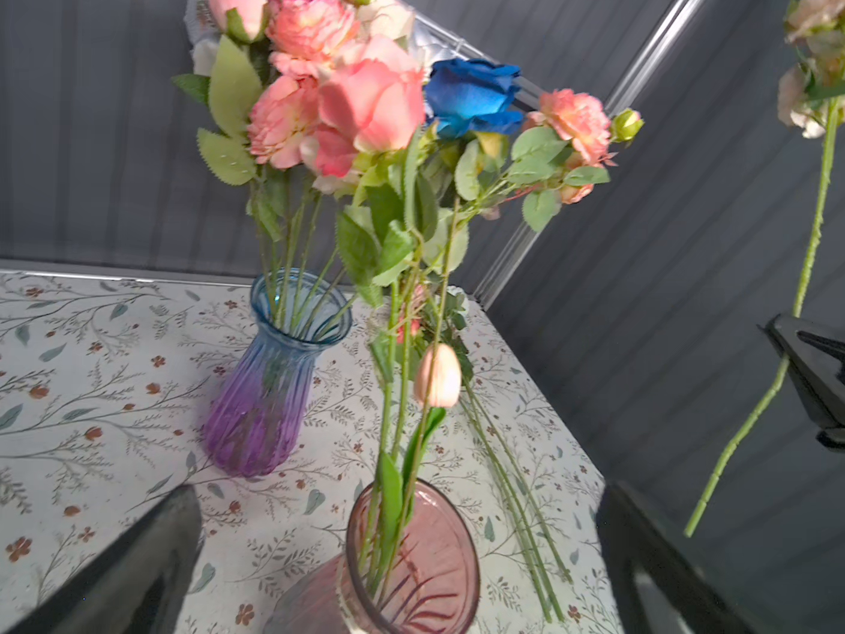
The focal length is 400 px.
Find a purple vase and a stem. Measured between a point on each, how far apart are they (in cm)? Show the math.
Purple vase: pixel (252, 427), depth ≈ 42.0 cm
Stem: pixel (832, 107), depth ≈ 35.6 cm
Offset in the image plane ≈ 60.8 cm
Depth offset = 42.0 - 35.6 = 6.4 cm
Distance = √(offset in the image plane² + depth offset²) = √(60.8² + 6.4²) = 61.1 cm
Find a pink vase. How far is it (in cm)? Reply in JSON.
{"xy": [428, 600], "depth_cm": 28.8}
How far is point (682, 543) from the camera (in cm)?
7.3
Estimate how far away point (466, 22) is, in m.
0.611
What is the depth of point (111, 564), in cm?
6.9
